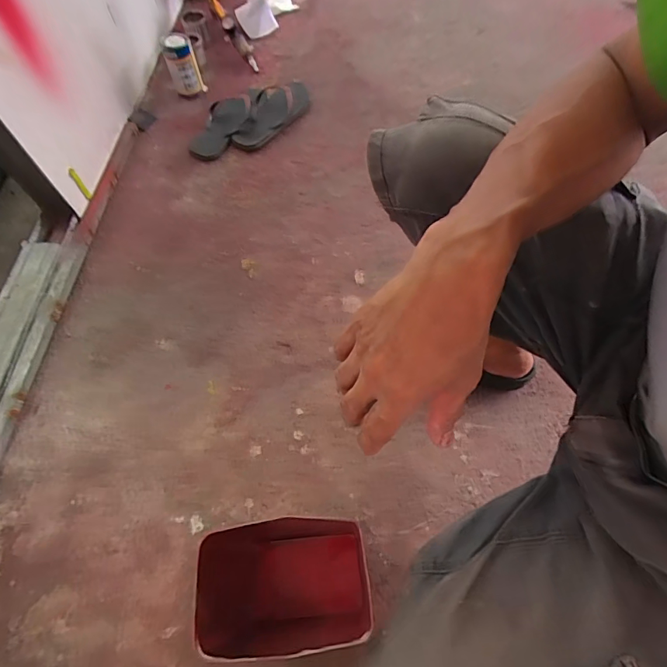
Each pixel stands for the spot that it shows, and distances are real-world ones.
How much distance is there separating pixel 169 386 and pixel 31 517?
27.9 centimetres

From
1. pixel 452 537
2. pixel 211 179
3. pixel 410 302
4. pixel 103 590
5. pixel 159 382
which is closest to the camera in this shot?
pixel 410 302

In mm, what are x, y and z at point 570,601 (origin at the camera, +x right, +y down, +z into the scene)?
(196, 223, 350)

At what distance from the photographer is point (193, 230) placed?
2.981ft

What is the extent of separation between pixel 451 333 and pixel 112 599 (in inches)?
25.56

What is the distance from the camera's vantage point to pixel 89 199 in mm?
926

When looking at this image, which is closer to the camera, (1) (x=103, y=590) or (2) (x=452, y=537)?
(2) (x=452, y=537)

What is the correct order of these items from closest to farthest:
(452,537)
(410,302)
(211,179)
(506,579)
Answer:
(410,302)
(506,579)
(452,537)
(211,179)

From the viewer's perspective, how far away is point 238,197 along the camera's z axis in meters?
0.949

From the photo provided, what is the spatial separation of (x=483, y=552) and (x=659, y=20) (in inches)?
17.25

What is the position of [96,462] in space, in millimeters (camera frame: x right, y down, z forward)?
(-394, 215, 700)

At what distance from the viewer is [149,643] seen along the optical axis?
0.583 m

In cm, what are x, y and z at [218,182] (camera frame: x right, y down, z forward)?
(-26.1, -34.4, 96.2)

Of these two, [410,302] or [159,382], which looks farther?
[159,382]

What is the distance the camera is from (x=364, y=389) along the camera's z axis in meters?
0.301

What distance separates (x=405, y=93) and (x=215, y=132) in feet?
1.651

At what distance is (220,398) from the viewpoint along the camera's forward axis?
2.449ft

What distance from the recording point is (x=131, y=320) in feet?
2.734

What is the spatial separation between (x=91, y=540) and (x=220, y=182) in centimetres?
74.1

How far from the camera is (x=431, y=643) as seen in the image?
0.359 meters

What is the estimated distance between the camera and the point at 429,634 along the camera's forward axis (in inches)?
14.35

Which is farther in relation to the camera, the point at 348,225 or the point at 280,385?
the point at 348,225

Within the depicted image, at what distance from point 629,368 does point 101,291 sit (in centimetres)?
88.5
